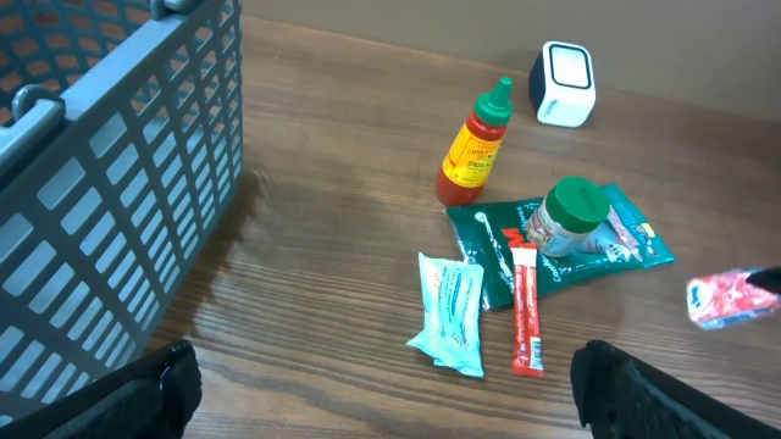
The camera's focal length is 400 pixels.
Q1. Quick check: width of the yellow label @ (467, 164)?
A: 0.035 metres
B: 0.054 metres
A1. B

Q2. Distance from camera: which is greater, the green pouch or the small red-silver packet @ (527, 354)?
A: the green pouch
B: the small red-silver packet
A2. A

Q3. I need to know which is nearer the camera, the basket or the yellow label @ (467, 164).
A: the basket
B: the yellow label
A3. A

